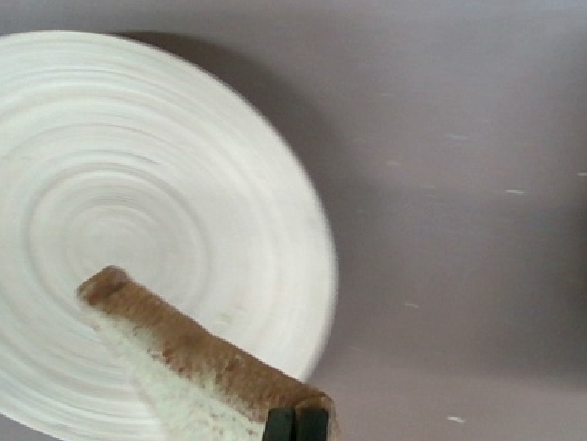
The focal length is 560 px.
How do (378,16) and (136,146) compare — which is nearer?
(378,16)

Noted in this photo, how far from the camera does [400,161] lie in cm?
36.4

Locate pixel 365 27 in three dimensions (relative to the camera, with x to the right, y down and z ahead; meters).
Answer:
(0.044, -0.116, 0.336)

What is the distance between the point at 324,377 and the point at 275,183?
0.170 m

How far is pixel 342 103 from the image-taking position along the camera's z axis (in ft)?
1.163

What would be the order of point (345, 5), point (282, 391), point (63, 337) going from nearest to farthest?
point (282, 391)
point (345, 5)
point (63, 337)

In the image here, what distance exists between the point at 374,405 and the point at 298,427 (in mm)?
313

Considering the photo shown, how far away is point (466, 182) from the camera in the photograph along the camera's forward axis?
1.193ft

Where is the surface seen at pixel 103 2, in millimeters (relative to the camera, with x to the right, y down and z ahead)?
(-115, -133, 349)

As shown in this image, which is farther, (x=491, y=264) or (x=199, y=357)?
(x=491, y=264)

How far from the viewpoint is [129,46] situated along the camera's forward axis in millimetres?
315

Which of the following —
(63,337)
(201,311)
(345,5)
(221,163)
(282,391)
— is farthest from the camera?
(63,337)

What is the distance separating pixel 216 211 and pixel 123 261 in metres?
0.085

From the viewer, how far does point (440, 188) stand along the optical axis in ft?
1.204

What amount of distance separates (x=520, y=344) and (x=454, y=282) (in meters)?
0.074

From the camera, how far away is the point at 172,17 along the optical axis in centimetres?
34.8

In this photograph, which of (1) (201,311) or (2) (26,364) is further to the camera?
(2) (26,364)

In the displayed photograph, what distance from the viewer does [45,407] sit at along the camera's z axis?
17.76 inches

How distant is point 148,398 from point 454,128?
9.75 inches

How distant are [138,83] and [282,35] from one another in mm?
91

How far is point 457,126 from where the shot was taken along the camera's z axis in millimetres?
351

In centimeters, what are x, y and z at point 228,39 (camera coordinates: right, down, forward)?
(-4.0, -11.2, 34.9)

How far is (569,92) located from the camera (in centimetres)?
33.6
